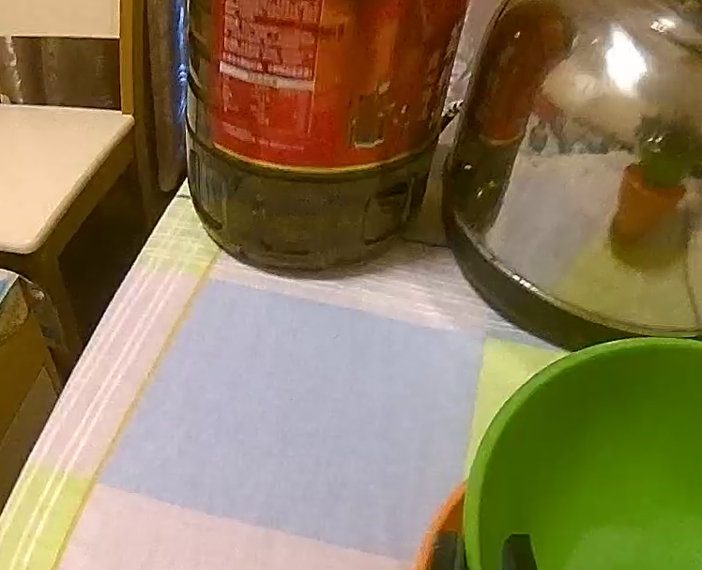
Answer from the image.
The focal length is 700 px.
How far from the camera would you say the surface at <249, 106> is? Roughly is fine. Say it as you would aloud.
three hundred sixty millimetres
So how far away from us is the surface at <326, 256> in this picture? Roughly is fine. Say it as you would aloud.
four hundred thirty millimetres
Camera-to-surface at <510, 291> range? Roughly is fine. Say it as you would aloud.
four hundred ten millimetres
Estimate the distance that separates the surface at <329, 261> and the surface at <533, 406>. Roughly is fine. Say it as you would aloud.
two hundred fifty-nine millimetres
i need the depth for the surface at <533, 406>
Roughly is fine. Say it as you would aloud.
one hundred eighty-eight millimetres
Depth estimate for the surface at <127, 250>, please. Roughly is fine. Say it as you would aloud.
one thousand four hundred fifty-one millimetres
